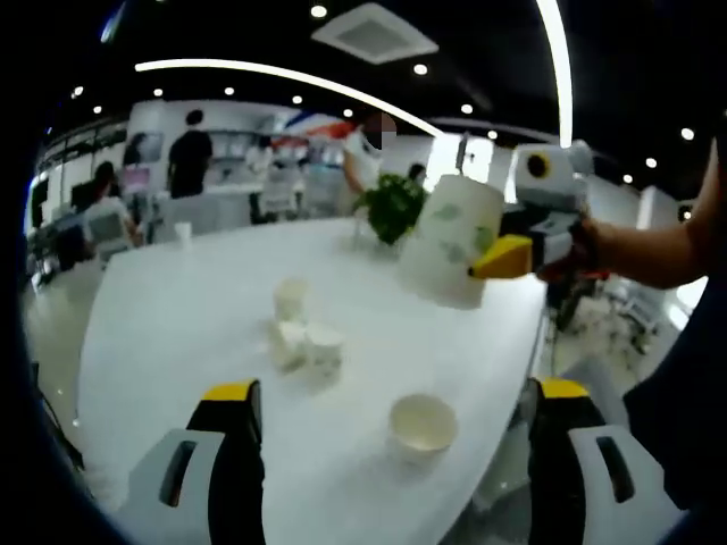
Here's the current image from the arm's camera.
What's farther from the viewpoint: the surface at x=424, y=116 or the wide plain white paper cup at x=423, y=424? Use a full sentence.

Looking at the surface at x=424, y=116 and the wide plain white paper cup at x=423, y=424, the one further back is the surface at x=424, y=116.

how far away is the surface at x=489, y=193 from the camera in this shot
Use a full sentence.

The surface at x=489, y=193 sits 14.8 cm from the camera.

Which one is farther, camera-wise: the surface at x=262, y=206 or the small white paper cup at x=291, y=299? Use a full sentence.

Between the surface at x=262, y=206 and the small white paper cup at x=291, y=299, the object deeper in the scene is the surface at x=262, y=206.

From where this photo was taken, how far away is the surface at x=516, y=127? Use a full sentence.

The distance from the camera to the surface at x=516, y=127 comes out to 440.7 cm.

